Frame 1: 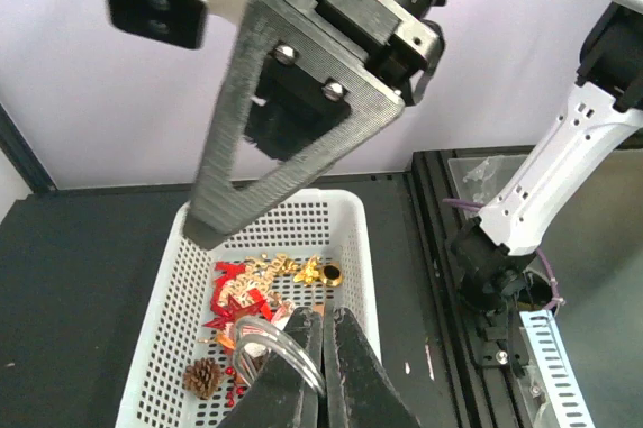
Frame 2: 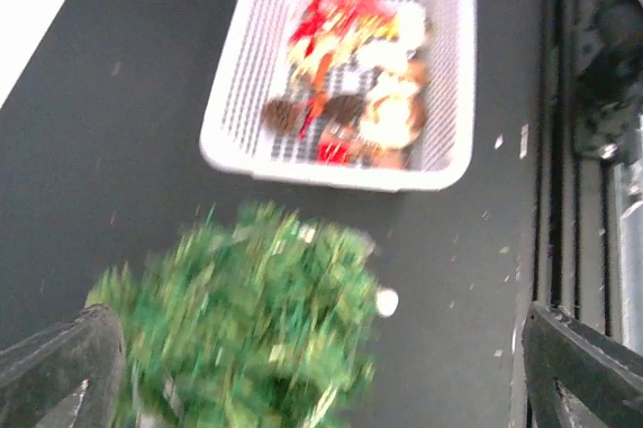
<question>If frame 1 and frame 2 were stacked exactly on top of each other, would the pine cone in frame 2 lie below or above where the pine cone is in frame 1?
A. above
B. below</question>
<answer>A</answer>
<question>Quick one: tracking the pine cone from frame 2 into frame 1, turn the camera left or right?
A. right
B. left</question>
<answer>B</answer>
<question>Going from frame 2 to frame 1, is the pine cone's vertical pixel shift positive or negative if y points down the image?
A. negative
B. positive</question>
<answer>B</answer>
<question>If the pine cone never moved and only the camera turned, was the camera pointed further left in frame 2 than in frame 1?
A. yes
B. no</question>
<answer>A</answer>
